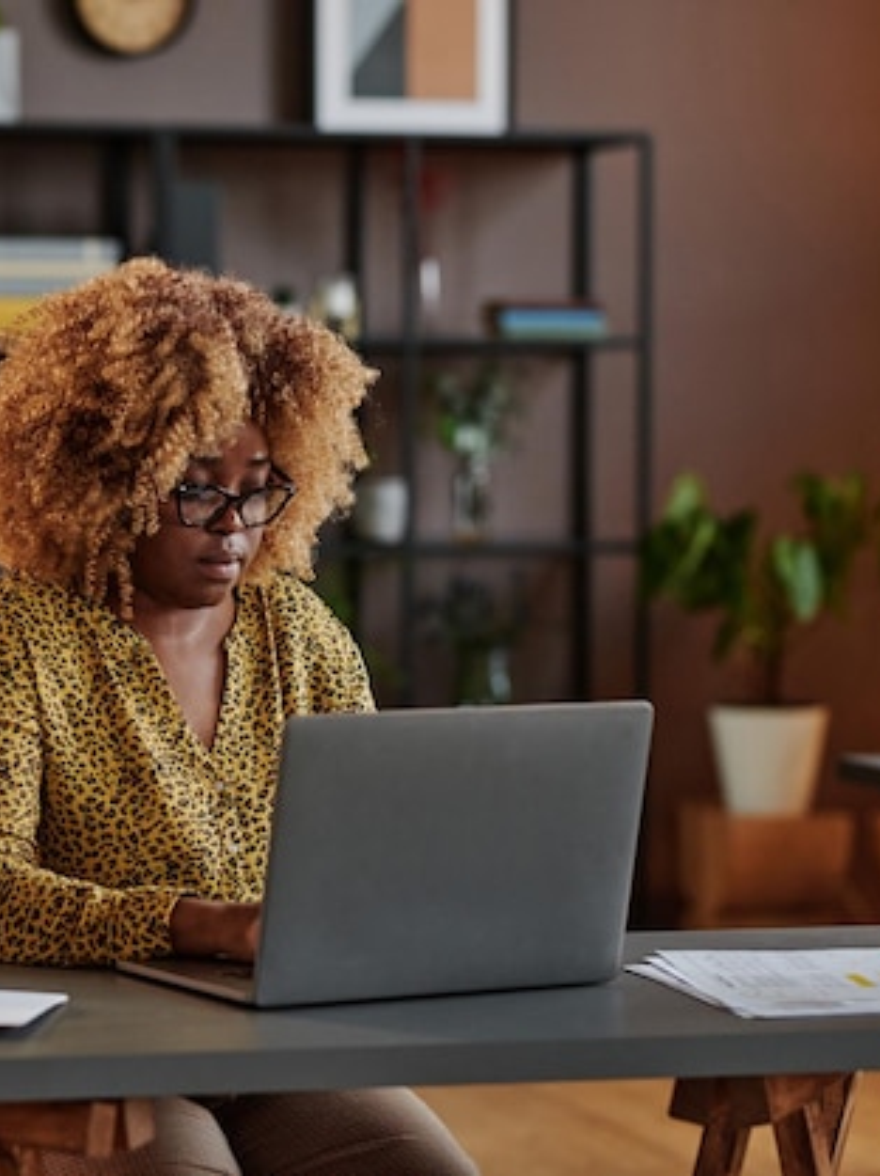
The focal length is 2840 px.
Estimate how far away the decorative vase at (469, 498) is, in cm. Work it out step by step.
Edges: (472, 450), (470, 538)
Physical span ≈ 20.0 cm
Span in pixels = √((472 − 470)² + (538 − 450)²) = 88 px
Distance from the camera = focal length × physical span / span in pixels = 2840 × 20.0 / 88 = 645.5 cm
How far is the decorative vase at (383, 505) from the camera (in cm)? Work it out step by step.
Edges: (381, 475), (381, 544)
Physical span ≈ 15.5 cm
Span in pixels = 544 − 475 = 69 px
Distance from the camera = focal length × physical span / span in pixels = 2840 × 15.5 / 69 = 638.0 cm
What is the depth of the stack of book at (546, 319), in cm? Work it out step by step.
Edges: (485, 320), (608, 324)
Physical span ≈ 27.5 cm
Span in pixels = √((608 − 485)² + (324 − 320)²) = 123 px
Distance from the camera = focal length × physical span / span in pixels = 2840 × 27.5 / 123 = 635.0 cm
